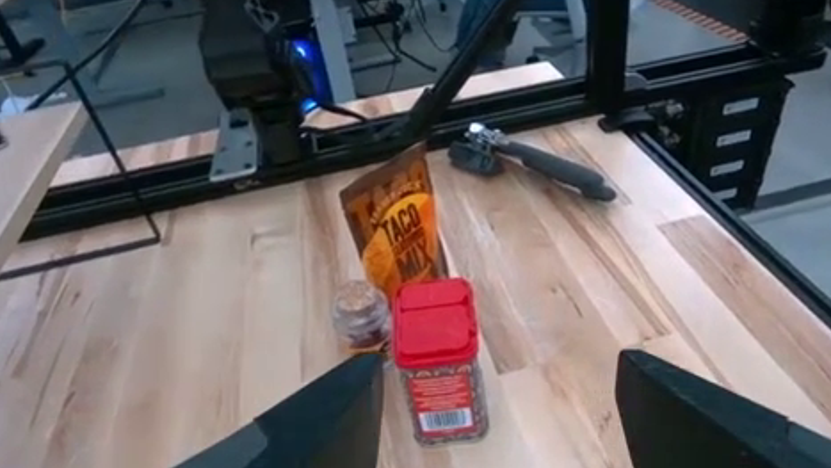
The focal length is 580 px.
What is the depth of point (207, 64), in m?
0.532
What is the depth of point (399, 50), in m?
2.959
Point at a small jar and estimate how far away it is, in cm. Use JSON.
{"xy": [363, 317], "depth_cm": 38.0}
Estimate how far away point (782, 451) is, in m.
0.067
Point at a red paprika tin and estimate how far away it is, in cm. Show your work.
Pixel: (435, 305)
Opposite edges: (429, 282), (447, 442)
Apparent span = √((447 − 429)² + (442 − 282)²) = 161 px
Real span ≈ 9.8 cm
Depth = focal length × real span / apparent span = 580 × 9.8 / 161 = 35.3 cm
